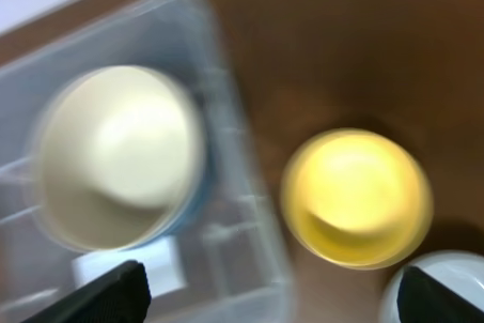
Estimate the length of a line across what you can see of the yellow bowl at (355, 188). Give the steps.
True size: about 13.0 cm
Edge pixels: (327, 259), (387, 139)
Apparent size = sqrt((387 - 327)^2 + (259 - 139)^2) = 134 px
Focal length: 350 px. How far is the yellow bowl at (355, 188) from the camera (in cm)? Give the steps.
Distance = focal length * true size / apparent size = 350 * 13.0 / 134 = 34.0 cm
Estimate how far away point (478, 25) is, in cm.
35.5
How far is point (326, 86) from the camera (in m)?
0.379
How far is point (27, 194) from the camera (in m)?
0.437
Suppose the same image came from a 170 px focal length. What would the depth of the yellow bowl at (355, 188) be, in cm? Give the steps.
Distance = focal length * true size / apparent size = 170 * 13.0 / 134 = 16.5 cm
